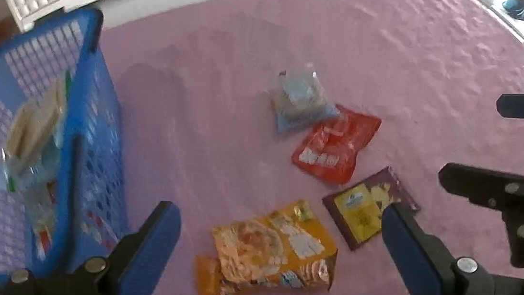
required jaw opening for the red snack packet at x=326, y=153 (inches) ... 2.0
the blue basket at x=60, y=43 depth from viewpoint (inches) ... 9.4
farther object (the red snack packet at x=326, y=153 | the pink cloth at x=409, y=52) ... pink cloth
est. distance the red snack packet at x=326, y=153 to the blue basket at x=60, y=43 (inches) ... 11.9
